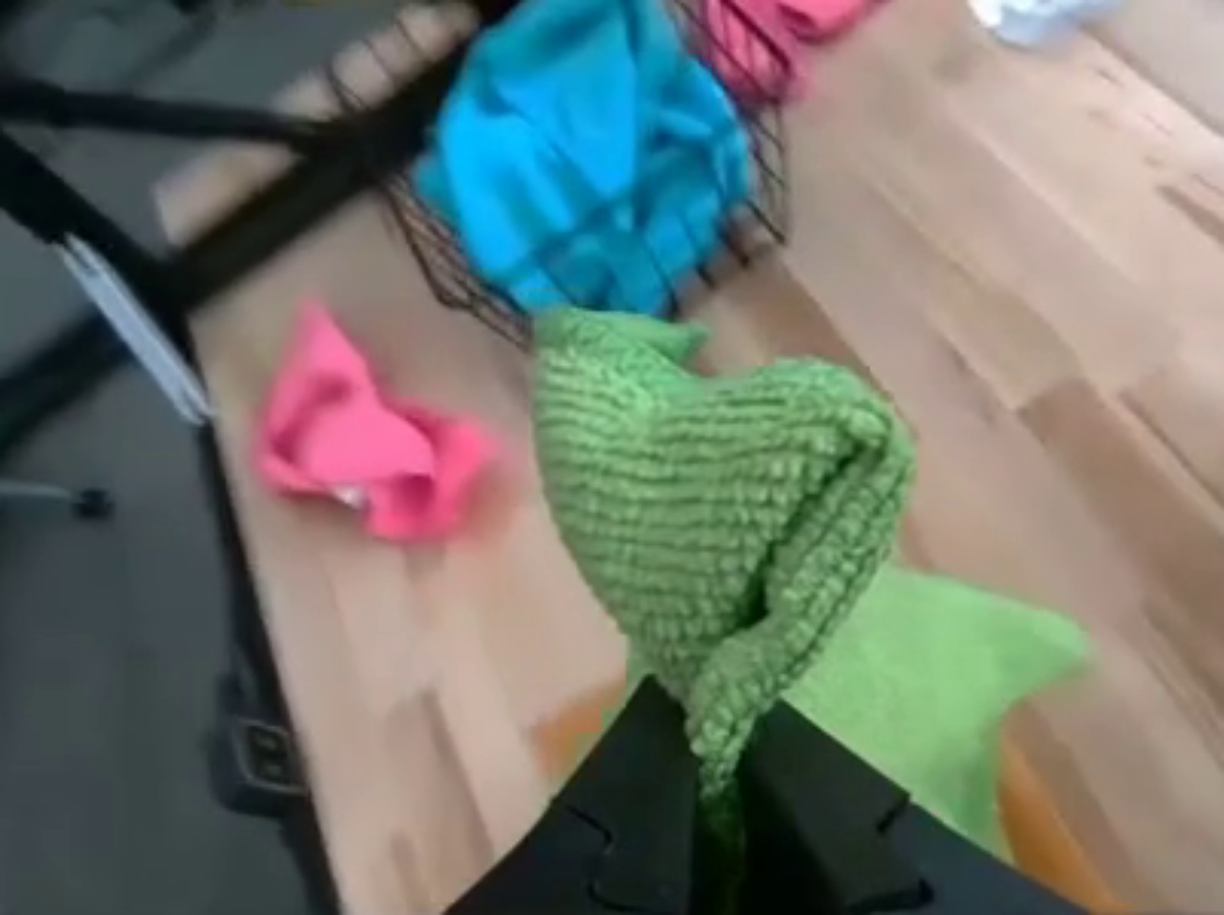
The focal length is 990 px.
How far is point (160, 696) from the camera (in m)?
1.85
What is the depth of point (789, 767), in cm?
8.2
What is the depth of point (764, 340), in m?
0.60
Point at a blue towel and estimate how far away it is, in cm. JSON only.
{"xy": [584, 178], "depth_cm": 59.9}
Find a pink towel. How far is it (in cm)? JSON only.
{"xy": [361, 446], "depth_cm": 63.2}
